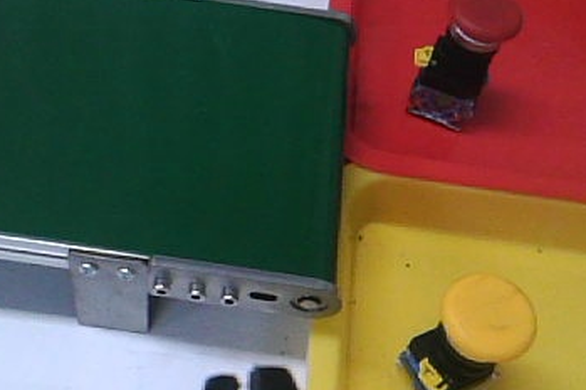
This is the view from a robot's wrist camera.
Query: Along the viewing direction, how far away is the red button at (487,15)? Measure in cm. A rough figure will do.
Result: approx. 41 cm
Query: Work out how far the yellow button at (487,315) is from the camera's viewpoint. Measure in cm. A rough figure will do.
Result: approx. 33 cm
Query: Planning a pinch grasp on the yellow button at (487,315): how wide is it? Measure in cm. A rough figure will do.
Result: approx. 4 cm
